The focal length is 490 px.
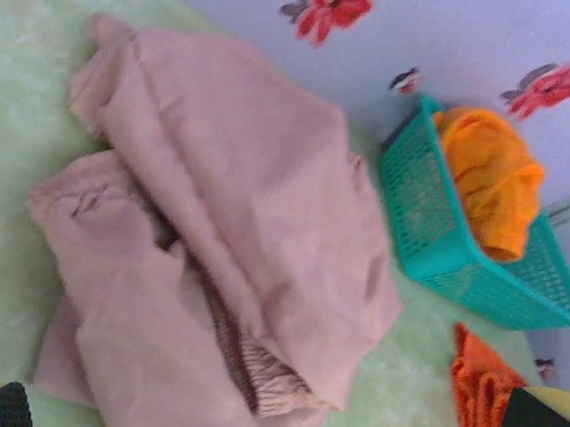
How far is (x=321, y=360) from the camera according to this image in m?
0.277

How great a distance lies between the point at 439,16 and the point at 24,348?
559 millimetres

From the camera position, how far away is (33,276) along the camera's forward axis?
27.9 cm

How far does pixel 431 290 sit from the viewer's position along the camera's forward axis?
64.1 centimetres

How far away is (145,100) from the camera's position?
1.070 ft

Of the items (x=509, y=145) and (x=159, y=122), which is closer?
(x=159, y=122)

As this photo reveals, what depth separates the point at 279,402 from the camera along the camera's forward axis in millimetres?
287

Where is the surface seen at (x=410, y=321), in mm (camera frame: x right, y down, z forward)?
(143, 124, 567)

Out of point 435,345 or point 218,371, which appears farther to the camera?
point 435,345

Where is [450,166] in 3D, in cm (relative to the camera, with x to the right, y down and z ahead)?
(20.8, -5.9, 63.3)

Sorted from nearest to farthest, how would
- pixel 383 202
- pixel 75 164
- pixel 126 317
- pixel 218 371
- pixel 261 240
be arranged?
pixel 126 317 → pixel 218 371 → pixel 261 240 → pixel 75 164 → pixel 383 202

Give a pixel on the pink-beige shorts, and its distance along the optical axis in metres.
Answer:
[234, 252], 0.290 metres

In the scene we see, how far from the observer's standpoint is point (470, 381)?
56.6 cm

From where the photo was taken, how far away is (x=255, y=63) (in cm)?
41.2

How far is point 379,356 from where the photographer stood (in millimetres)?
489

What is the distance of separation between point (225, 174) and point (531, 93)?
0.563 m

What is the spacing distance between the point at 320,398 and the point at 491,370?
0.433 meters

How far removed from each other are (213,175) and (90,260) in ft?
0.301
